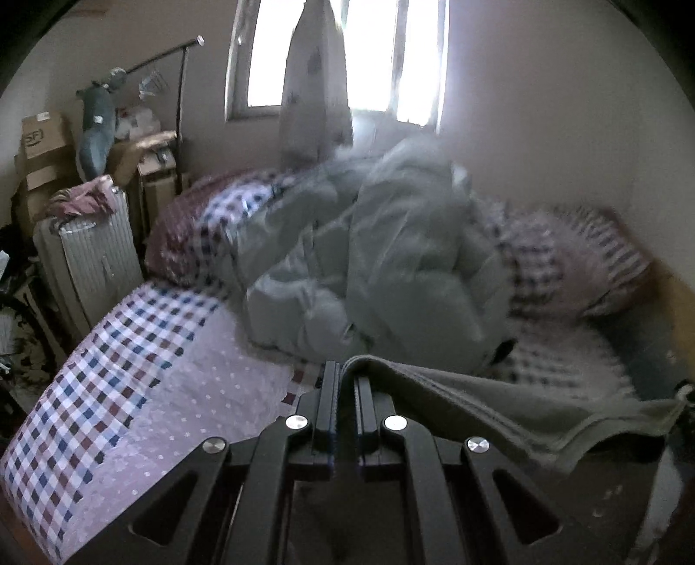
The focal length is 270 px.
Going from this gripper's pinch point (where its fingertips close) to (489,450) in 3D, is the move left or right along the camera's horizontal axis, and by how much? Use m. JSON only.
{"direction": "right", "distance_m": 0.042}

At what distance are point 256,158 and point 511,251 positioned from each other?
1080mm

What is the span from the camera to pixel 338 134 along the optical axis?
888 mm

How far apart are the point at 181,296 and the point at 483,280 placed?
690 millimetres

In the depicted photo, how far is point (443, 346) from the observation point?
1.281 feet

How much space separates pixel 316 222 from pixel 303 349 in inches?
10.58

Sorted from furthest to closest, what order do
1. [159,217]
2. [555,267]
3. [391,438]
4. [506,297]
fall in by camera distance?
1. [159,217]
2. [555,267]
3. [506,297]
4. [391,438]

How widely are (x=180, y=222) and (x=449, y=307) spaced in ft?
2.447

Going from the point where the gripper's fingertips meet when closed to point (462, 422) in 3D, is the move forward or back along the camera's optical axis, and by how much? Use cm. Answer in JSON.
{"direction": "back", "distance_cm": 2.6}

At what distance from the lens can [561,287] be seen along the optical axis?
1.973ft

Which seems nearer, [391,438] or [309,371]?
[391,438]

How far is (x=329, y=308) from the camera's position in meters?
0.458

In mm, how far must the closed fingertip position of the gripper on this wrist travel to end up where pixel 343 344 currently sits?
315

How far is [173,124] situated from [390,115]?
3.442ft

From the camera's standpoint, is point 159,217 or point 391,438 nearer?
point 391,438

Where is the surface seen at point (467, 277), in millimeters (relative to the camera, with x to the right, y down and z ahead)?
(223, -44, 436)

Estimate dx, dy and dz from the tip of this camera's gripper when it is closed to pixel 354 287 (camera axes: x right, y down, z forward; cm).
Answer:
(2.2, -6.0, 32.2)

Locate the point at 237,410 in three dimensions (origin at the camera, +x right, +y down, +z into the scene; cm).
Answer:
(-17.1, 17.7, 39.0)

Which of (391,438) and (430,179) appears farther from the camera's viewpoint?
(430,179)

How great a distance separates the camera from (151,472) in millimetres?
254

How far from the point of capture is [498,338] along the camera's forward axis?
1.364 feet

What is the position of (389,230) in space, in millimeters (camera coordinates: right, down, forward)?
(77, -115, 417)

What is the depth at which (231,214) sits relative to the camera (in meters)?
0.657

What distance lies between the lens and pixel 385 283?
406 millimetres

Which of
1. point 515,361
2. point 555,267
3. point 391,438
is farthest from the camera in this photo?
point 555,267

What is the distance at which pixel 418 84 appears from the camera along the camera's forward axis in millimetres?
850

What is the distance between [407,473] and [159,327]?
625 millimetres
